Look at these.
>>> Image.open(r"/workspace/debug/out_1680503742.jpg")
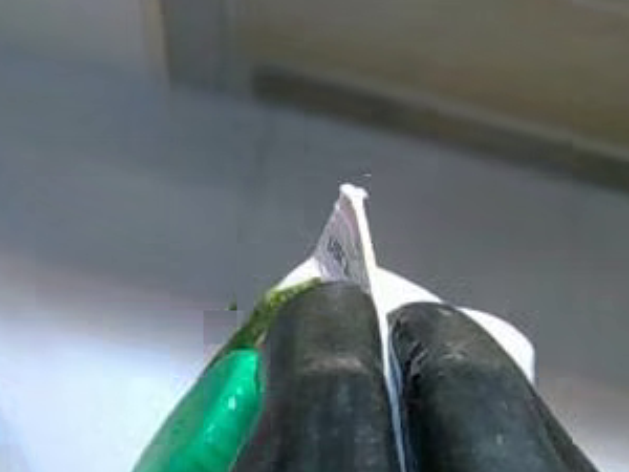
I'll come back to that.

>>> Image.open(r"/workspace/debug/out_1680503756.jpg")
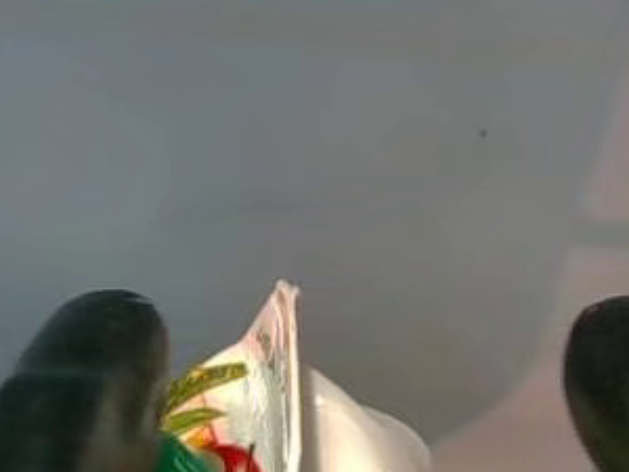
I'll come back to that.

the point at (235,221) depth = 235mm
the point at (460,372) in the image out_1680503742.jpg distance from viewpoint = 72mm
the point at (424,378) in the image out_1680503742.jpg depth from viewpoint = 74mm
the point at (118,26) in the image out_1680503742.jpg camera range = 683mm
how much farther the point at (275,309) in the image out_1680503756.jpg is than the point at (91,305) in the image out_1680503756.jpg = 33mm
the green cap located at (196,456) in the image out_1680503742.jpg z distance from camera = 98mm
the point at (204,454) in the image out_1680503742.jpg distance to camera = 98mm
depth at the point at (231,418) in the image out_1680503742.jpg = 97mm
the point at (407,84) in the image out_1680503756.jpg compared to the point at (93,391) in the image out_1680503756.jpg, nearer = the point at (93,391) in the image out_1680503756.jpg
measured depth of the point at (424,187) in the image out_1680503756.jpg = 235mm
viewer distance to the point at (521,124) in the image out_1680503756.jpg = 229mm
